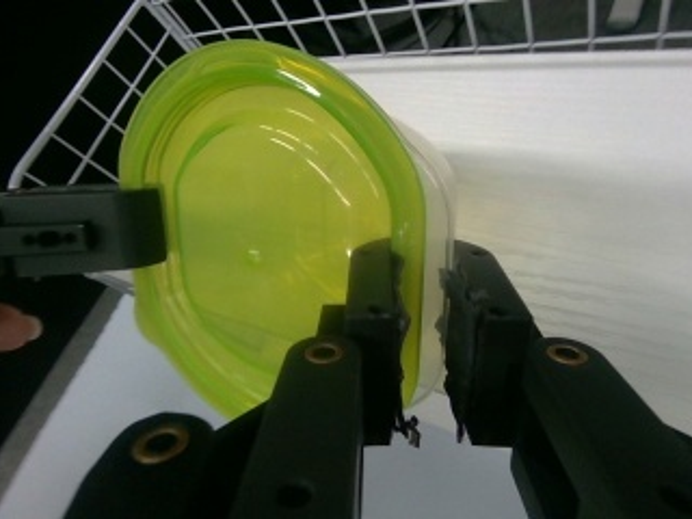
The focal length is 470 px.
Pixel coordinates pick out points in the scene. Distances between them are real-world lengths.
Give me the direct distance from the spot at pixel (152, 139) to the spot at pixel (344, 238). A rough figure will do. Reply in plain English.
Answer:
approx 3 inches
Does this frame include the container? True or false?
Answer:
True
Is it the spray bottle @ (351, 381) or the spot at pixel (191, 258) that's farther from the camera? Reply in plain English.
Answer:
I can't spot any spray bottle.
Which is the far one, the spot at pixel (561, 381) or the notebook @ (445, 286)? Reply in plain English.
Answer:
I'd need a view that shows the notebook, and this one doesn't.
